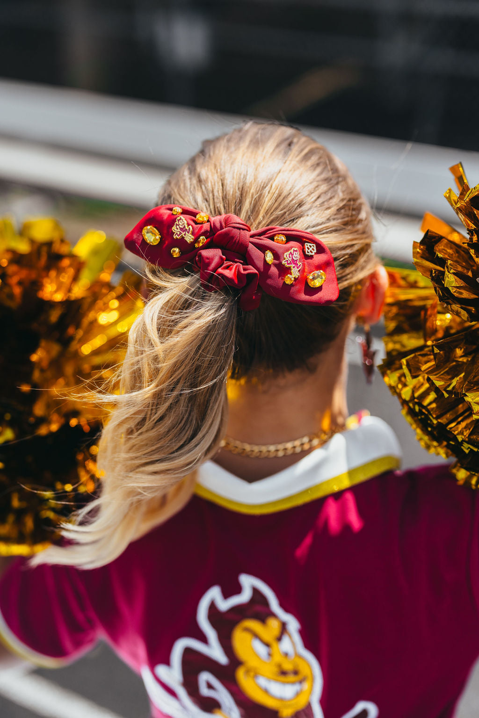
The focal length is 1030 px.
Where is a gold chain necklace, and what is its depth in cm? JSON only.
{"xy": [279, 448], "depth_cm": 83.5}
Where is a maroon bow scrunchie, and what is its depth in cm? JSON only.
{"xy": [237, 255], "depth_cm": 71.2}
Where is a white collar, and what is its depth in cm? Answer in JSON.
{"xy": [307, 471], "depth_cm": 81.3}
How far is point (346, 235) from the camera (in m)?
0.784
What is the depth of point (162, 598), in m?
0.850
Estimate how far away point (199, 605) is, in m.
0.840
